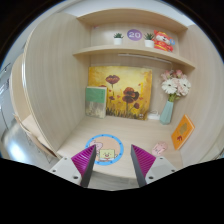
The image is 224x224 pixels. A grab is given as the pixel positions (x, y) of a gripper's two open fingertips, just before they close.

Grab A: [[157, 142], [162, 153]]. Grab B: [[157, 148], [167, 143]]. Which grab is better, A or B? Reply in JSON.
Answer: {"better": "A", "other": "finger_hits_object"}

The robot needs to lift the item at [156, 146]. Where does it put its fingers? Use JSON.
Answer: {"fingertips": [[154, 144], [165, 152]]}

